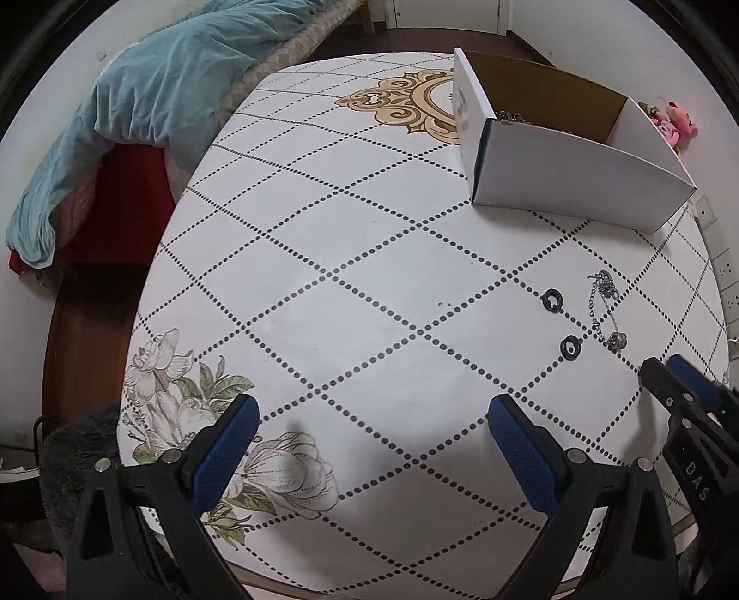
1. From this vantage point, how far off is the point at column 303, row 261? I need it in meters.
0.171 meters.
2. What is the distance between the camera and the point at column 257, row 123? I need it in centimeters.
24.1 centimeters.
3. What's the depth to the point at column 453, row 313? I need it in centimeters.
14.9 centimeters.
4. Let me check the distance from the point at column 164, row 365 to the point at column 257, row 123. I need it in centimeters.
26.0 centimeters.
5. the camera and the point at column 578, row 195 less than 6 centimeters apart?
No.
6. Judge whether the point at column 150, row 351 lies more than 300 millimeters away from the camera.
No.
